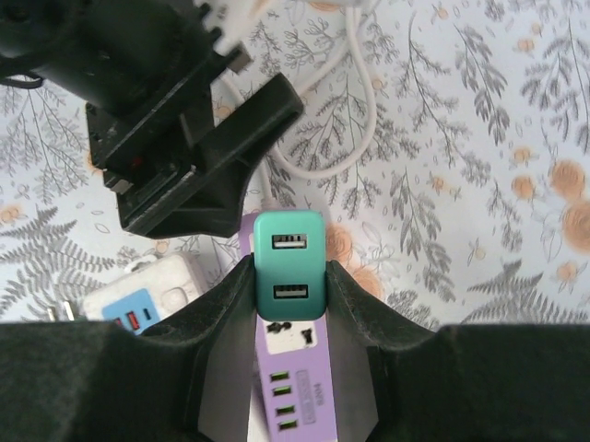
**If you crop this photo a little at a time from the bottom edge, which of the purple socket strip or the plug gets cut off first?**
the purple socket strip

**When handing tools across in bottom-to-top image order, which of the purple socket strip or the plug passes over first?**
the purple socket strip

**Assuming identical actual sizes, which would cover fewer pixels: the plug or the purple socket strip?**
the purple socket strip

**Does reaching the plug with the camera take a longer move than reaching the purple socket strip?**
no

